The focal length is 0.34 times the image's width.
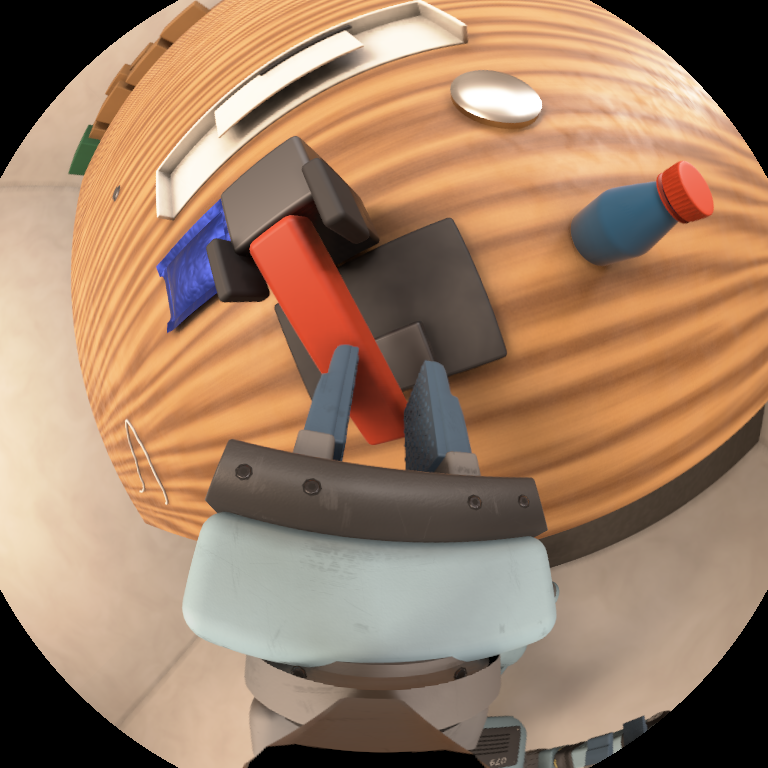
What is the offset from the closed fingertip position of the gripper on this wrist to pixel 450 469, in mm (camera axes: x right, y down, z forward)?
(21, 27, -54)

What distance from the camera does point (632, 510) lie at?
2.796 feet

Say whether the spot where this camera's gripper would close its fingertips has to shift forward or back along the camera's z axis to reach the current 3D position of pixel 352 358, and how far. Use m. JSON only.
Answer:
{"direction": "back", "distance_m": 0.022}

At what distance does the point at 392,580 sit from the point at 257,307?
0.906ft

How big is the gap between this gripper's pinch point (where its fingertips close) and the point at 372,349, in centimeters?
1.8

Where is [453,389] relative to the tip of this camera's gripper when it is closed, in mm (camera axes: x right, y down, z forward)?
(60, 5, 89)

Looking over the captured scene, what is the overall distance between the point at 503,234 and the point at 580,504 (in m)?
0.285

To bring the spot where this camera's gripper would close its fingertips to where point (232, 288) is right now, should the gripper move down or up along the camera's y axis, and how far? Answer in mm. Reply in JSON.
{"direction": "up", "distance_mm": 46}

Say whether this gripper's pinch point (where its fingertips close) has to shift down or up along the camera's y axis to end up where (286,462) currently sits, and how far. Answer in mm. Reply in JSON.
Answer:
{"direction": "down", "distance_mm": 21}

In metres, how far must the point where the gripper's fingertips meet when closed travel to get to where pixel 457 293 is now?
0.103

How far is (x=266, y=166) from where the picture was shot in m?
0.095

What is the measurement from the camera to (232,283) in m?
0.108

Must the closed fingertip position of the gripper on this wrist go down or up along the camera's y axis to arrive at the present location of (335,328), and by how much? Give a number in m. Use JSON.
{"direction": "up", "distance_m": 0.025}

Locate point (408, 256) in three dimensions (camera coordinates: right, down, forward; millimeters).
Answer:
(19, -99, 187)

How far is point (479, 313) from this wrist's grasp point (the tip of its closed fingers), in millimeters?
104

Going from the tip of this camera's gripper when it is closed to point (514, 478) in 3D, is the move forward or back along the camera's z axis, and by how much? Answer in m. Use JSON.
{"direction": "back", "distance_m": 0.059}

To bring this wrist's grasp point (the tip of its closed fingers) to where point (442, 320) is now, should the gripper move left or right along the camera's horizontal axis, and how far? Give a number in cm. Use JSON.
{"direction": "right", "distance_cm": 4.5}

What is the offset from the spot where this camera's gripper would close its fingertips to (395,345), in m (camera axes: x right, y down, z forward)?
(0.008, -0.027, 0.058)

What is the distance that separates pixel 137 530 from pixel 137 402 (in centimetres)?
187.9

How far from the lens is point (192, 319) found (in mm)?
283
